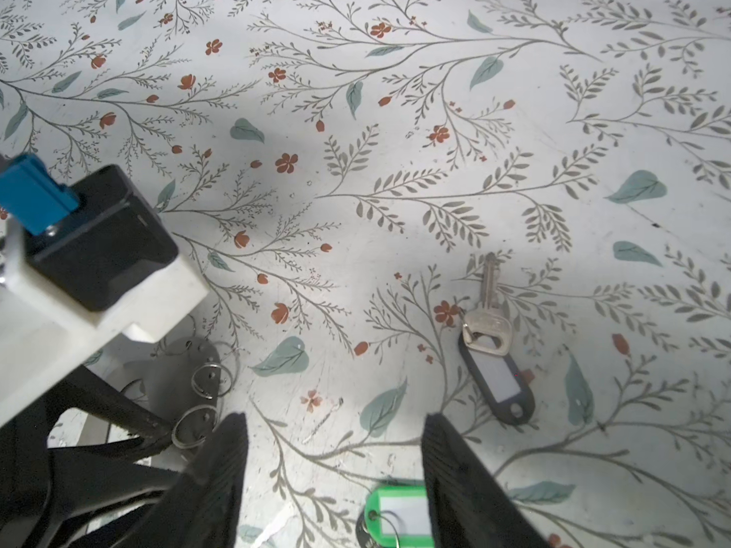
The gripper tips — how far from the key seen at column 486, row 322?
4.7 inches
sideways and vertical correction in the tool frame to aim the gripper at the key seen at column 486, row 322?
right 3.3 inches, down 1.2 inches
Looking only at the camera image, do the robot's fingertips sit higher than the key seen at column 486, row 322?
no
